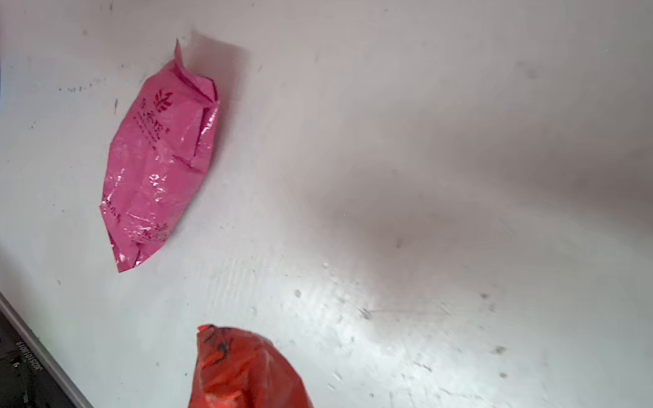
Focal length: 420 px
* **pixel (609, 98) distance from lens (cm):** 16
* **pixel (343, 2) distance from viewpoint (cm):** 20
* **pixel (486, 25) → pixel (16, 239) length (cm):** 42
